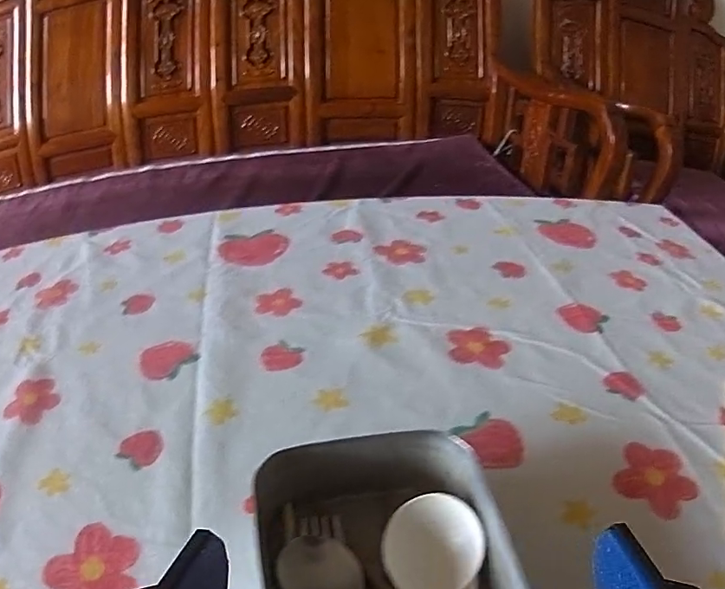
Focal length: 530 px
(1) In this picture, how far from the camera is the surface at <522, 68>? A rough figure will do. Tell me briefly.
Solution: About 52 inches.
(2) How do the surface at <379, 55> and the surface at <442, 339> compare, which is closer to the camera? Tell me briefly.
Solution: The surface at <442, 339>.
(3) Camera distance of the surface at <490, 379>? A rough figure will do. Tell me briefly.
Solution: Depth: 16 inches.
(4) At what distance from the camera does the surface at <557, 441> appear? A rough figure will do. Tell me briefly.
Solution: Somewhere near 14 inches.
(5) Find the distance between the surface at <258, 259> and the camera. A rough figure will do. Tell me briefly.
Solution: 22 inches.
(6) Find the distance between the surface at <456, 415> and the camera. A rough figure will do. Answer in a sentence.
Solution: The surface at <456, 415> sits about 15 inches away.
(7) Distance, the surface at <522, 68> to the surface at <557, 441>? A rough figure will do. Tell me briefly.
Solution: Roughly 49 inches.
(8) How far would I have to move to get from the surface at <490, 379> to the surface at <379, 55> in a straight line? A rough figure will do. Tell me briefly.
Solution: roughly 41 inches
